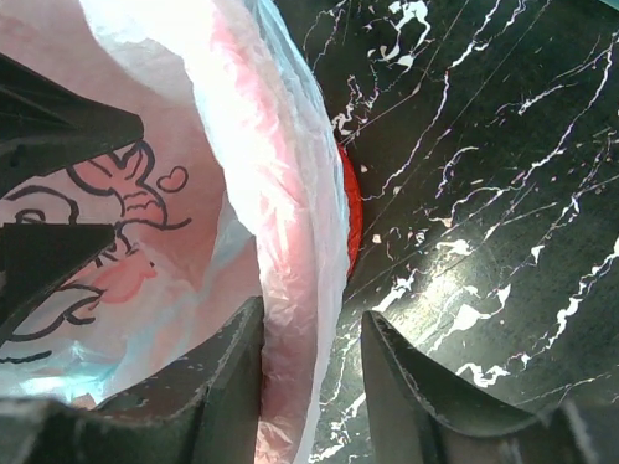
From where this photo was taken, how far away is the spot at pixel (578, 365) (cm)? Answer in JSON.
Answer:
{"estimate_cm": 30.0}
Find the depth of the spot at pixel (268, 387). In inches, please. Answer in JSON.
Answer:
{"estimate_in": 5.3}
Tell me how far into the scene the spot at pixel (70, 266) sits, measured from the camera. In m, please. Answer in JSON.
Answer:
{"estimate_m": 0.248}
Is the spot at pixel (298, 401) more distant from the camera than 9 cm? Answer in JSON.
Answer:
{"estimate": true}
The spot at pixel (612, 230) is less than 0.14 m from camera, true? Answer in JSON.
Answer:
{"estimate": false}
